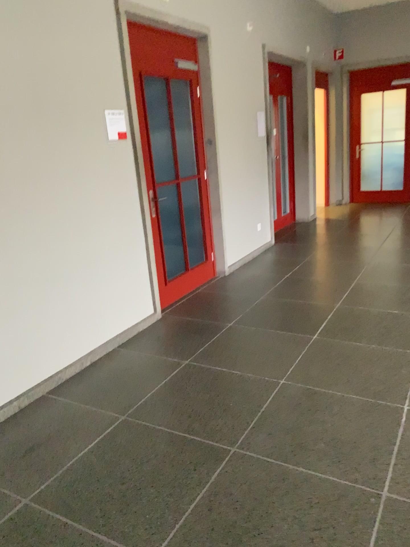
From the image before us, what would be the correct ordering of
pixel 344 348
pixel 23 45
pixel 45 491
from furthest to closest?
1. pixel 344 348
2. pixel 23 45
3. pixel 45 491

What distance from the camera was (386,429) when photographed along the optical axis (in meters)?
2.23

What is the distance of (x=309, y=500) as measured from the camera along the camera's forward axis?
1.85m

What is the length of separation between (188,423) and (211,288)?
2204 millimetres

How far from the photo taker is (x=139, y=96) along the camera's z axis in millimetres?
3594

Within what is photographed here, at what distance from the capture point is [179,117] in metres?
4.21

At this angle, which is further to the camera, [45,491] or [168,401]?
[168,401]

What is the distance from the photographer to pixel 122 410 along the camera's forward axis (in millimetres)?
2580

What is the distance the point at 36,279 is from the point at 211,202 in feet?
7.73

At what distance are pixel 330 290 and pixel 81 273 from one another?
89.4 inches

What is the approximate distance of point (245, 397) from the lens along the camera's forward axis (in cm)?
262

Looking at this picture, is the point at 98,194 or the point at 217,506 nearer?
the point at 217,506

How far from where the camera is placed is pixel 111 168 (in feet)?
11.0

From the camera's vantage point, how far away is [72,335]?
3090 mm

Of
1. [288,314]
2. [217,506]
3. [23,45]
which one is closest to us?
[217,506]

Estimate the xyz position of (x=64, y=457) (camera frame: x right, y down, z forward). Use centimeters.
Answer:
(-69, 93, 223)

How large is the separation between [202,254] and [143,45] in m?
2.04

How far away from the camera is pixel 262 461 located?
2092 mm

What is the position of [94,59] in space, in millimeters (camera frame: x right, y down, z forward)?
(-756, -1425, 3117)

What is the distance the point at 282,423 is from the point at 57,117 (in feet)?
7.38

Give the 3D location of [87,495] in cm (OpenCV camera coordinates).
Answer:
(-51, 99, 197)

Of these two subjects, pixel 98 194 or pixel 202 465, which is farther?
pixel 98 194

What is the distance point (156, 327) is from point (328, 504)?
2132mm
